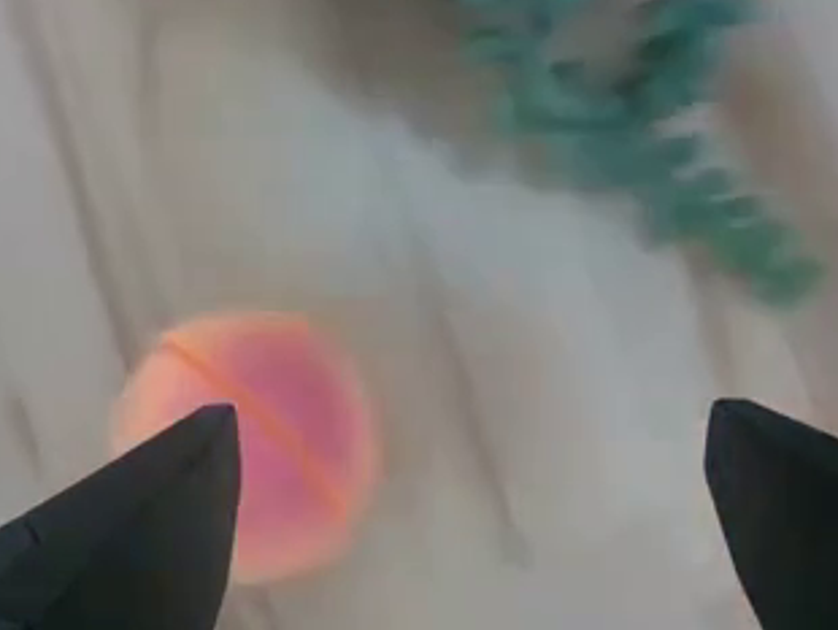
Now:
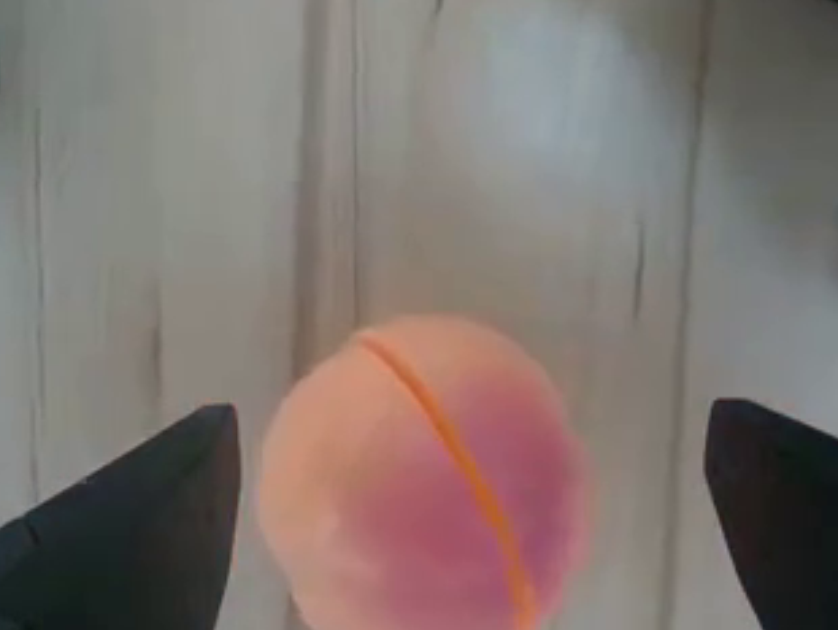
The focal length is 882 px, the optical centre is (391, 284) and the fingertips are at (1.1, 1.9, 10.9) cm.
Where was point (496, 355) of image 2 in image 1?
[264, 323]
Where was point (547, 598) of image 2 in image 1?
[351, 491]
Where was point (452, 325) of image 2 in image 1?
[230, 314]
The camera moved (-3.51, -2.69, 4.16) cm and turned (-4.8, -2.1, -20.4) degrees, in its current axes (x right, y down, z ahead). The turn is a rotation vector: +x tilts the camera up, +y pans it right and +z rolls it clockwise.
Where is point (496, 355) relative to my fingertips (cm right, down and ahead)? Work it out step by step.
Same point in image 1: (264, 323)
Lens distortion: small
Without the rotation = (264, 323) rotated by (4.8, 2.1, 20.4) degrees = (303, 210)
Parallax in x = 303 - 496 = -193 px
Pixels from centre = 303 - 391 = -88 px
Depth = (focal length · move right - pixels from centre · move ahead) / parallax = (882 · (-3.51) - (-88) · 4.16) / (-193) = (-3095.82 - (-366.08)) / (-193) = -2729.74 / (-193) = 14.1 cm
Right of the camera = (x - centre x) · depth / focal length = (496 - 391) · 14.1 / 882 = 1.7 cm
Down from the camera = (y - centre y) · depth / focal length = (355 - 284) · 14.1 / 882 = 1.1 cm
From the fingertips = (right, down, depth) - fingertips = (1.7, 1.1, 14.1) - (1.1, 1.9, 10.9) = (0.6, -0.8, 3.2) cm
Between the fingers? no
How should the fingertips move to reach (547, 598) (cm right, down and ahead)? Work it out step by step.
Same point in image 1: (351, 491)
Lens distortion: small
Without the rotation = (351, 491) rotated by (4.8, 2.1, 20.4) degrees = (328, 395)
Parallax in x = 328 - 547 = -219 px
Pixels from centre = 328 - 391 = -63 px
Depth = (focal length · move right - pixels from centre · move ahead) / parallax = (882 · (-3.51) - (-63) · 4.16) / (-219) = (-3095.82 - (-262.08)) / (-219) = -2833.74 / (-219) = 12.9 cm
Right of the camera = (x - centre x) · depth / focal length = (547 - 391) · 12.9 / 882 = 2.3 cm
Down from the camera = (y - centre y) · depth / focal length = (598 - 284) · 12.9 / 882 = 4.6 cm
From the fingertips = (right, down, depth) - fingertips = (2.3, 4.6, 12.9) - (1.1, 1.9, 10.9) = (1.2, 2.7, 2.0) cm
Between the fingers? no
